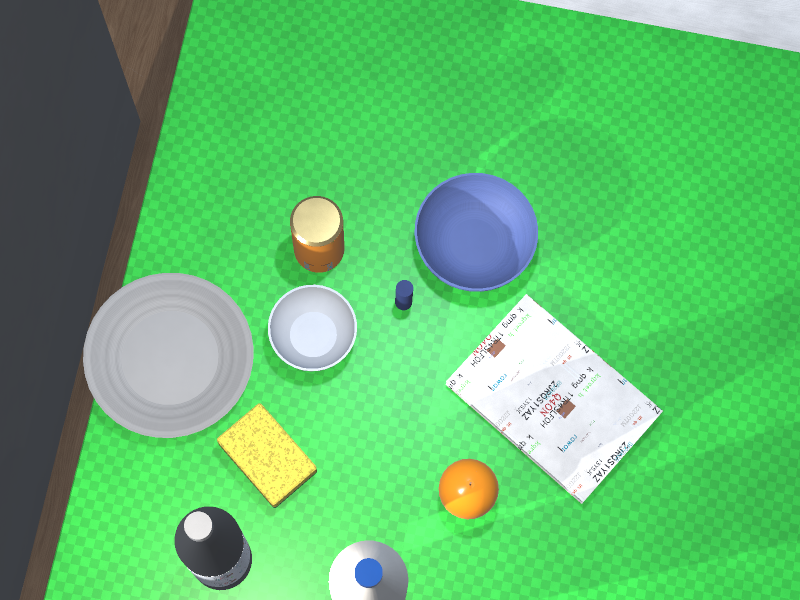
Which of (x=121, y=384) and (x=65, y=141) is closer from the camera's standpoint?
(x=121, y=384)

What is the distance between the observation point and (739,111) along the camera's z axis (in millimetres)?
2276

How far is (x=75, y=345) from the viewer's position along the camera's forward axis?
295.0 cm

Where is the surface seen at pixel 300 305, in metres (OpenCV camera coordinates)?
(-0.128, 0.007, 2.181)

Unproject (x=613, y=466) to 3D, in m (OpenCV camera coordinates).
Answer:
(0.268, 0.209, 2.128)

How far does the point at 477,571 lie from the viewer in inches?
82.91

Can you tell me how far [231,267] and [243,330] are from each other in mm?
94

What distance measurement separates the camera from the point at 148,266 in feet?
7.231

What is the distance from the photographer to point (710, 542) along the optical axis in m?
2.121

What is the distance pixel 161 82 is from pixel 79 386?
592 mm

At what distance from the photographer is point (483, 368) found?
7.084 ft

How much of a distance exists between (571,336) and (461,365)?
0.481 ft

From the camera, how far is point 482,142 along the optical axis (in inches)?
88.90

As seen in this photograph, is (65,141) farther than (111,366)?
Yes

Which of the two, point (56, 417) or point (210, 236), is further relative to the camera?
point (56, 417)

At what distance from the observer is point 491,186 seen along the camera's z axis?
2209mm

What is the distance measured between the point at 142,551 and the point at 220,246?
406 mm
